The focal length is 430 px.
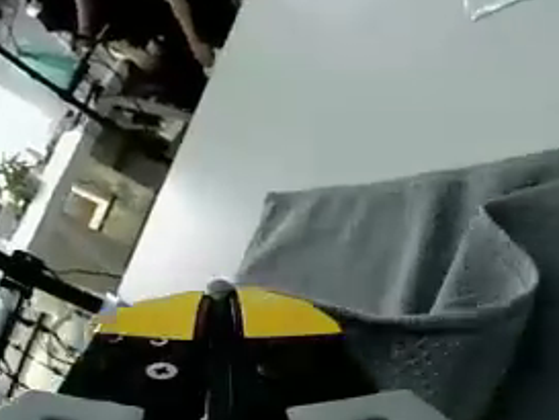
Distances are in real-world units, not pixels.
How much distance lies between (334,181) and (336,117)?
0.06m

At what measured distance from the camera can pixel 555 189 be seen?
16.7cm

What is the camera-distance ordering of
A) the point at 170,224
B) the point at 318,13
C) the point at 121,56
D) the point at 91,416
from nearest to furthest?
the point at 91,416 < the point at 318,13 < the point at 170,224 < the point at 121,56

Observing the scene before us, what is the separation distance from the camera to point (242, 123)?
473mm

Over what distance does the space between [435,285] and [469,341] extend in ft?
0.18

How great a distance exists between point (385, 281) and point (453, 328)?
8.2cm

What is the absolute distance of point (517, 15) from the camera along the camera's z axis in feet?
0.71

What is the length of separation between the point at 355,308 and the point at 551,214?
0.382 feet

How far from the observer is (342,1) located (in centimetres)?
39.8

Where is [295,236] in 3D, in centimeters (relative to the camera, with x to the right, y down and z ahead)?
(1.2, 1.9, 31.0)

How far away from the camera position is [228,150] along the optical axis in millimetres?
471

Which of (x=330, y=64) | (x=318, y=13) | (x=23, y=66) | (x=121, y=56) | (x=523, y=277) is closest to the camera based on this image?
(x=523, y=277)

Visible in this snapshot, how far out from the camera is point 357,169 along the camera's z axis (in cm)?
29.1

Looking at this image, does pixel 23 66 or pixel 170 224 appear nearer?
pixel 170 224

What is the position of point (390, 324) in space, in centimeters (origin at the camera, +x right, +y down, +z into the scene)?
(3.8, 4.1, 14.4)

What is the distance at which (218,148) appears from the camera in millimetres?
498

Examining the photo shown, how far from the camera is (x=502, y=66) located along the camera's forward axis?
21.7cm

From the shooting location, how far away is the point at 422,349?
0.484 ft

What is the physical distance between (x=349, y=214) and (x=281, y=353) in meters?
0.20

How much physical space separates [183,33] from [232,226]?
179.0 cm

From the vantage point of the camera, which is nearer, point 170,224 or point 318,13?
point 318,13

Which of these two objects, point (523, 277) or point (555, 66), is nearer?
point (523, 277)

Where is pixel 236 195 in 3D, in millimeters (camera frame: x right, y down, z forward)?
(-41, -14, 413)
